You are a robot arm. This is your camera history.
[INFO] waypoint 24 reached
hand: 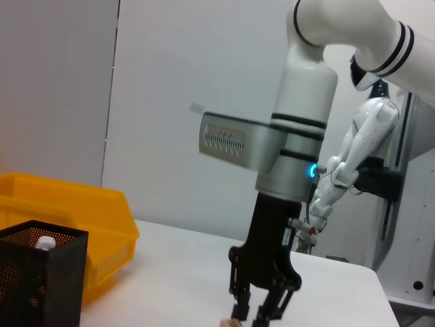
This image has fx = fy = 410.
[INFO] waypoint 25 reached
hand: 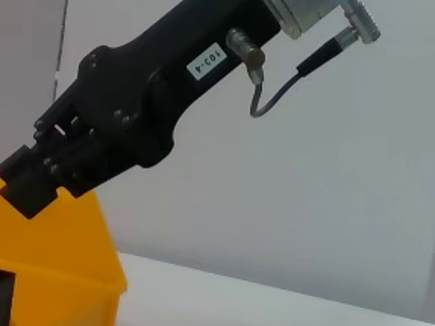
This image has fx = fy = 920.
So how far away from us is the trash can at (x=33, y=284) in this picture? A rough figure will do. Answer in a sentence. It's roughly 642 millimeters from the lens.
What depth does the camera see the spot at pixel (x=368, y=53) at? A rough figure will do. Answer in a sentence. I'd estimate 872 millimeters.
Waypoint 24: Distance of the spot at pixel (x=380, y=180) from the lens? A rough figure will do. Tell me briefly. Around 1976 millimeters.
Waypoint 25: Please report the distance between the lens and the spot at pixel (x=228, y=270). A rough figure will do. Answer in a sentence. It's roughly 941 millimeters from the lens.
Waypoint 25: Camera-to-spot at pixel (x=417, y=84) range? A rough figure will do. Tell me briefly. Close to 867 millimeters.
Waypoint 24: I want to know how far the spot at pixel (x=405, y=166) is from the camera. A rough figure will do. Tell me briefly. Looks like 1958 millimeters.
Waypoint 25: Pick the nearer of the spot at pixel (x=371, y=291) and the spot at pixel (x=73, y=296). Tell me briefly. The spot at pixel (x=73, y=296), it seems.
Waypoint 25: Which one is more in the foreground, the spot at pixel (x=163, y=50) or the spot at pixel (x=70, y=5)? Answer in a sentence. The spot at pixel (x=163, y=50) is closer to the camera.
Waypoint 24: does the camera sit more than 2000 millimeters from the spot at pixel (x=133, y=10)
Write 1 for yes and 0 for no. 0
